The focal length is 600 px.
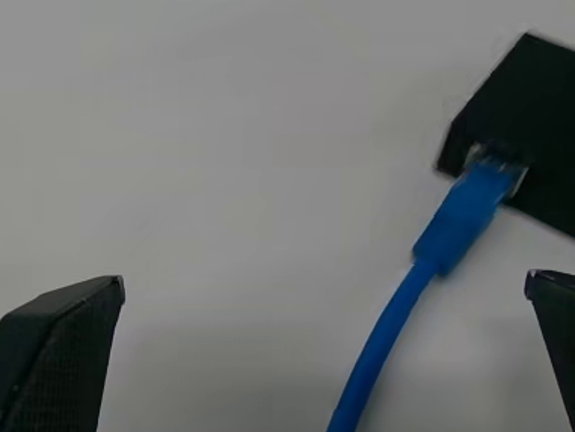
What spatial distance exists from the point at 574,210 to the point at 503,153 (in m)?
0.021

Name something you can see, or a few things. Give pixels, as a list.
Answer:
- blue Ethernet cable (358,387)

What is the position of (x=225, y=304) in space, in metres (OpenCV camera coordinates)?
(-0.013, 0.019, 0.127)

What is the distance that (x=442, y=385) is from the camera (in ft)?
0.390

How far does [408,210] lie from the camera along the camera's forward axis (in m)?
0.148

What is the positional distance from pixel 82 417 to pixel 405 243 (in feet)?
0.285

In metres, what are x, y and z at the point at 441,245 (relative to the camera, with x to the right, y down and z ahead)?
(0.034, 0.007, 0.133)

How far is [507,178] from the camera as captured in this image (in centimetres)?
14.1

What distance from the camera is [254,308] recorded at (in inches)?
5.02

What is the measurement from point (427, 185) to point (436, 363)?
0.160ft

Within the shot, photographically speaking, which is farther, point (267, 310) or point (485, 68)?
point (485, 68)

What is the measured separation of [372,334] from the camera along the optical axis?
119mm

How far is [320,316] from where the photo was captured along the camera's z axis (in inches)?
5.05

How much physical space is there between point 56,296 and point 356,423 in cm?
5.8

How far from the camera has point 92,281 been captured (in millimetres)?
96

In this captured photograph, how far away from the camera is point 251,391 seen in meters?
0.116

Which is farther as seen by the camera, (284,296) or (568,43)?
(568,43)

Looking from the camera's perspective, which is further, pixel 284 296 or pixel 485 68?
pixel 485 68
